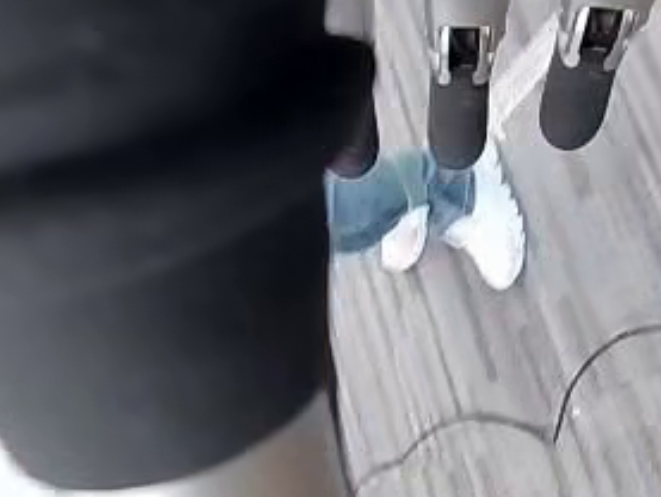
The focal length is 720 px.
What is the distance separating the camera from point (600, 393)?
2.932 ft

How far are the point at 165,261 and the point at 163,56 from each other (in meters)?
0.014

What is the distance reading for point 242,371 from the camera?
61 millimetres

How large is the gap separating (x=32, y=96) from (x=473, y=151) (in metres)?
0.140

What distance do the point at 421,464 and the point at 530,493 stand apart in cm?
27.8

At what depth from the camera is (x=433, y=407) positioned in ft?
4.009

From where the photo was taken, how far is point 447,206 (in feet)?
3.827

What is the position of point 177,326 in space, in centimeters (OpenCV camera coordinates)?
(-1.2, 0.6, 5.7)

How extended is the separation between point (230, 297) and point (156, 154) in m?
0.013

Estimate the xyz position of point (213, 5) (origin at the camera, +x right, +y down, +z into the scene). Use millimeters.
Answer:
(-8, -16, 51)

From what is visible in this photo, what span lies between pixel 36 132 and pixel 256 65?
0.62 inches

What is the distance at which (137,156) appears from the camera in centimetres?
5.2

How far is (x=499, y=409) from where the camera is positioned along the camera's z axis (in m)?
1.073

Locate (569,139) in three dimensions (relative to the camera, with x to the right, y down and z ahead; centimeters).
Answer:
(5.8, -2.6, 17.3)

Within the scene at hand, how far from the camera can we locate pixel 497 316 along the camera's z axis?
1076 millimetres

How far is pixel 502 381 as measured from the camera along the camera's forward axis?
1069 mm

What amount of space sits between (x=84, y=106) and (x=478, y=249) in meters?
1.078

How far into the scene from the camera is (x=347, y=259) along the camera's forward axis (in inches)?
58.08
